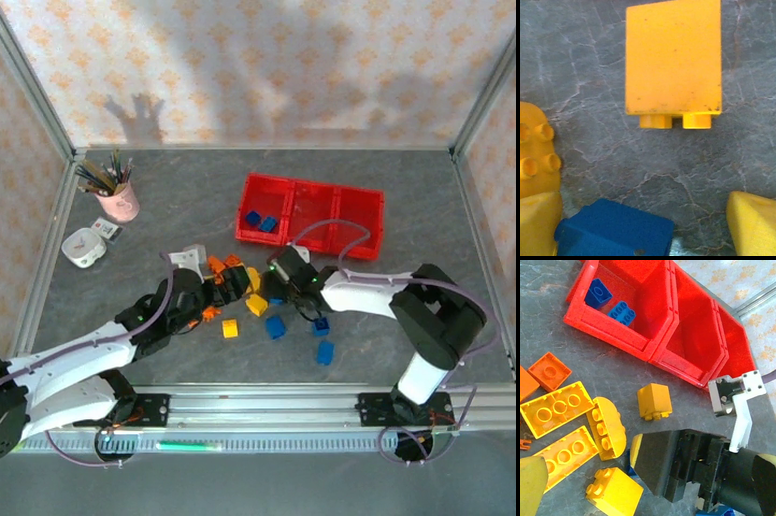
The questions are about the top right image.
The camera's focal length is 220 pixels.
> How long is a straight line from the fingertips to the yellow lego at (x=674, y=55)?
That's about 61 millimeters.
